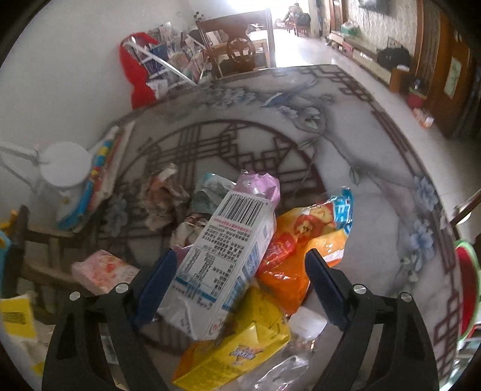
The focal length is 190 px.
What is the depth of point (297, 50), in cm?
229.7
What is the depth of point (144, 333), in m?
0.196
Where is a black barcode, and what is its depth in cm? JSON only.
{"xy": [241, 209], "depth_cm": 13.6}
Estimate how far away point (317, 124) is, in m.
0.306
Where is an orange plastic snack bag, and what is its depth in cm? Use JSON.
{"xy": [321, 227], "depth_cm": 16.2}
